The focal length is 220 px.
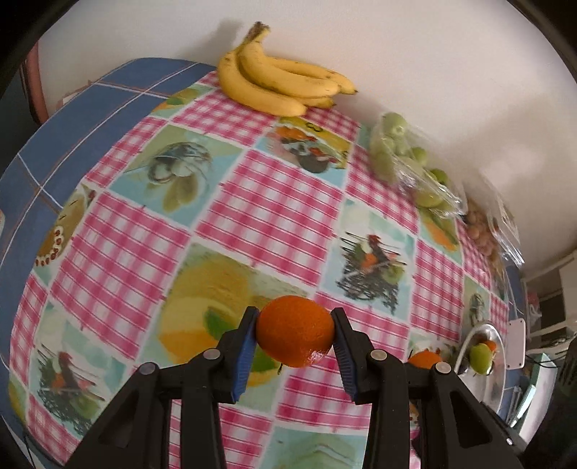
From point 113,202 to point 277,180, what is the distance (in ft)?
0.589

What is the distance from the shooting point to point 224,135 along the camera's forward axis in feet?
0.773

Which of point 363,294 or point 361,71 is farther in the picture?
point 361,71

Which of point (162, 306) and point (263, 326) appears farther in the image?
point (162, 306)

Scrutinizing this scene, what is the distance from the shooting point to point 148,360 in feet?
0.441

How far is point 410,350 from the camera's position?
21.0 cm

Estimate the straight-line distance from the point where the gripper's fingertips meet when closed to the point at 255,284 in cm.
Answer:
6.5

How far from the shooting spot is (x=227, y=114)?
0.841 feet

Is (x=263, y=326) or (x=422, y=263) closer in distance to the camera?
(x=263, y=326)

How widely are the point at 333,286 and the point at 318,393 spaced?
102mm

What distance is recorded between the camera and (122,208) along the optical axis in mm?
168

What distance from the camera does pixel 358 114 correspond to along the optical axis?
0.337m

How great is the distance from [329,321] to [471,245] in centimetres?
42.1

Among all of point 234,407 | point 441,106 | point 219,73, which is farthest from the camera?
point 441,106

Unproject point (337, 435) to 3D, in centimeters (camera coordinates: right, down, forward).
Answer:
(4.2, 17.1, 15.3)

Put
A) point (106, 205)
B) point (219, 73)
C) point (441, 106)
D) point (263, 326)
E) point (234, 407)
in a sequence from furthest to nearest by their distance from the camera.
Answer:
1. point (441, 106)
2. point (219, 73)
3. point (106, 205)
4. point (234, 407)
5. point (263, 326)

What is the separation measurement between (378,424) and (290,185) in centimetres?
22.9

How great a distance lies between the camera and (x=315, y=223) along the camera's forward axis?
22.8 cm

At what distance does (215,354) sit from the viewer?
7.1 cm

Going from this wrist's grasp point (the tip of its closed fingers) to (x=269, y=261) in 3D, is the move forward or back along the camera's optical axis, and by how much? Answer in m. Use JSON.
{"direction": "forward", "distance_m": 0.068}

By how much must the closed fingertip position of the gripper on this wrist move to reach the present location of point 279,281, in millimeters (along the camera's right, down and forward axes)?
(-11, -10, 64)

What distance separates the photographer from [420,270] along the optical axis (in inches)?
10.08

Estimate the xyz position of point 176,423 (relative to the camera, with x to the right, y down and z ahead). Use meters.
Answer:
(-0.094, 0.137, 0.121)

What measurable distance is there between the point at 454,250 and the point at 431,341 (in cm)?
16.5

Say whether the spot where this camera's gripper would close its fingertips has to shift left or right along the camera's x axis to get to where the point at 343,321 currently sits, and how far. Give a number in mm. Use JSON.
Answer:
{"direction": "right", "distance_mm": 23}

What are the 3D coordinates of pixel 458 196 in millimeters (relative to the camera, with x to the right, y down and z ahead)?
(274, -95, 283)

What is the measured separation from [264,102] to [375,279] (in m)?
0.274
